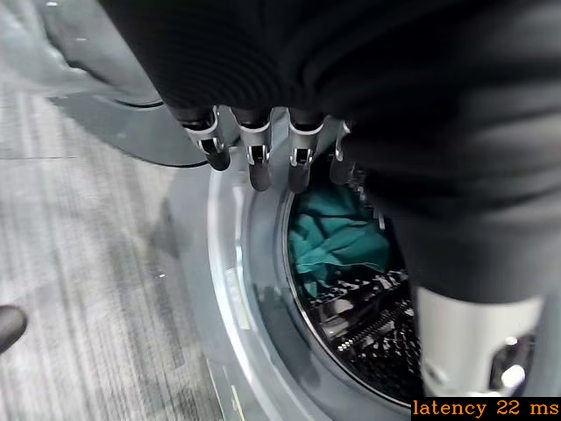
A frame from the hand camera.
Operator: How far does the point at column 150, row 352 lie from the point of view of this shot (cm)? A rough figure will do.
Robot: Around 53 cm.
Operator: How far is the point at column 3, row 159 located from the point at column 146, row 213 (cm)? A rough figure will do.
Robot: That's roughly 25 cm.
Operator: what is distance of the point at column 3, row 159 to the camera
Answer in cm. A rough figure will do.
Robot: The camera is 48 cm from the point at column 3, row 159.
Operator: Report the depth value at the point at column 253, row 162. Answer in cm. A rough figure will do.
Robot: 17 cm.
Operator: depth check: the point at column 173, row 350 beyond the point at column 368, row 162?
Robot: Yes
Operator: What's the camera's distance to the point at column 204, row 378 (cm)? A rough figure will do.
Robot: 56 cm or so.
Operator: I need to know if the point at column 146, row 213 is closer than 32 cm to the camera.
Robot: No
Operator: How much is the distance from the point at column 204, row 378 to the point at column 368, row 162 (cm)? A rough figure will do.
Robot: ~63 cm
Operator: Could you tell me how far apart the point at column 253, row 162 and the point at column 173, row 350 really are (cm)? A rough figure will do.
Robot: approx 52 cm
